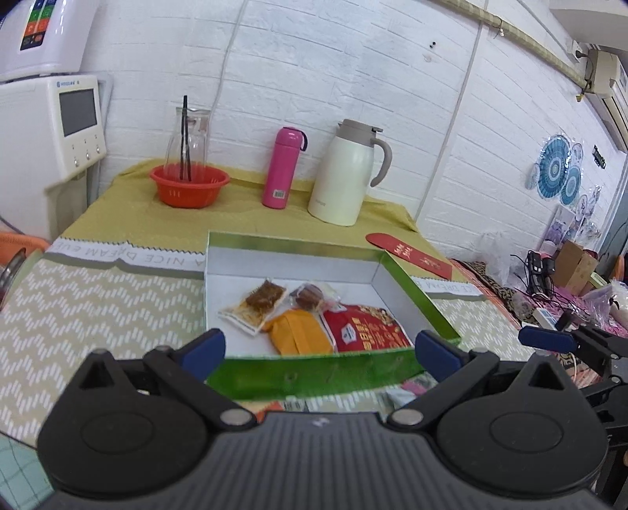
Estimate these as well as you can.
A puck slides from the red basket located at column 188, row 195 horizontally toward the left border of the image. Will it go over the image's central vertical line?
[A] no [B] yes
A

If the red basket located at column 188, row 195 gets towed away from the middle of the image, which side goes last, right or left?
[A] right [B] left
A

